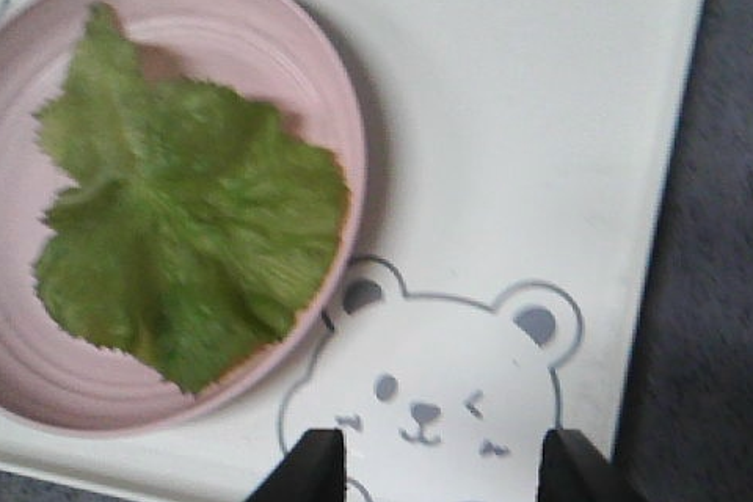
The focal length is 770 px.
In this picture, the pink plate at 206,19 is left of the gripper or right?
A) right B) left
B)
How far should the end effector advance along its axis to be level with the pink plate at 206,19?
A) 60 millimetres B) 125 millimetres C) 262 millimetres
C)
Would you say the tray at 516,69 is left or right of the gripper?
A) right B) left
A)
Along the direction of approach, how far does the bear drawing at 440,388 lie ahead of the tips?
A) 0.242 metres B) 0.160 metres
B)
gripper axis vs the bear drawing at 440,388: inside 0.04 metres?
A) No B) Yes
A)
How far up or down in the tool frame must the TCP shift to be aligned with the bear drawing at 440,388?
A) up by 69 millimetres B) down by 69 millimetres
B)
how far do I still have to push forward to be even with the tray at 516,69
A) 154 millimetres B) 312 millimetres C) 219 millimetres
C)
